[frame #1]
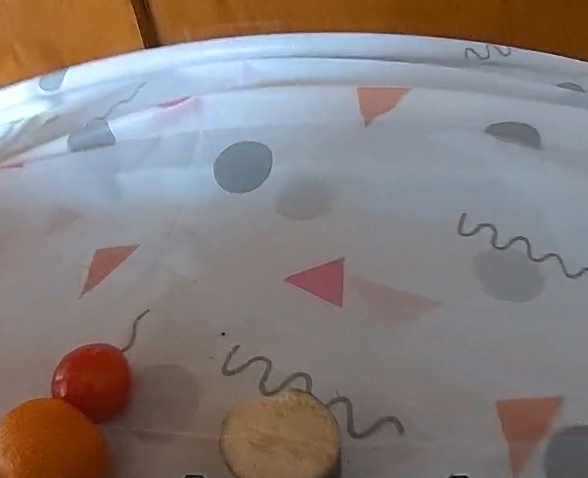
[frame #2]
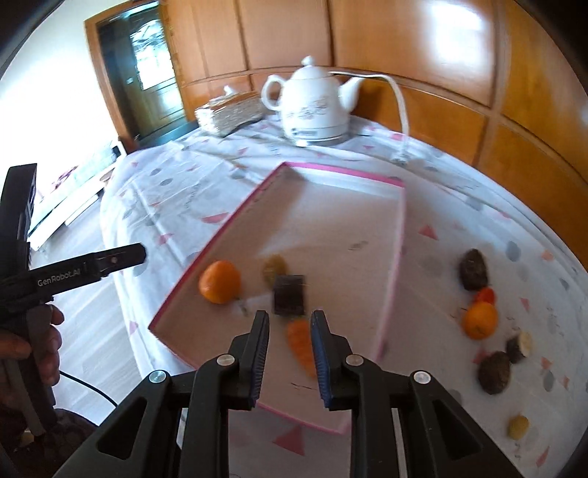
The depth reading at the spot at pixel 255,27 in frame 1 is 33.9 cm.
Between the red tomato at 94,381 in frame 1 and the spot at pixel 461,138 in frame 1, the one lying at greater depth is the spot at pixel 461,138 in frame 1.
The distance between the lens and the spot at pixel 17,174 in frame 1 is 25.1 cm.
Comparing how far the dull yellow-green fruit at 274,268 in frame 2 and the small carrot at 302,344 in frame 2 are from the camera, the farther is the dull yellow-green fruit.
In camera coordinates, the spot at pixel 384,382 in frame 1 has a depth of 15.2 cm.
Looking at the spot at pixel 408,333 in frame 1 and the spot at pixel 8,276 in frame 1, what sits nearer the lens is the spot at pixel 408,333 in frame 1.
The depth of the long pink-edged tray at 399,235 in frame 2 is 21.5 cm.
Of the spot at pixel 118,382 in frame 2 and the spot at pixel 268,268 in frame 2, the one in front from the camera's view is the spot at pixel 268,268 in frame 2.
